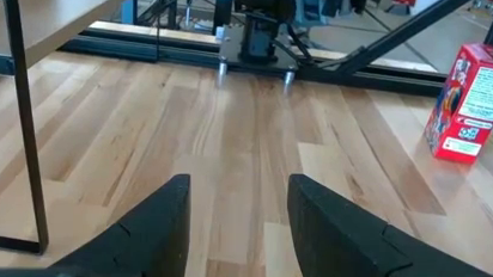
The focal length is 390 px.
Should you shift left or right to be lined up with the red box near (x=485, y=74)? Right.
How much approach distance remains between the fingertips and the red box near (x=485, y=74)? About 30.1 cm along the axis.
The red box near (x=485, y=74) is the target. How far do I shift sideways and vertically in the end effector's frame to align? The gripper should go 27.7 cm right and 3.1 cm down.
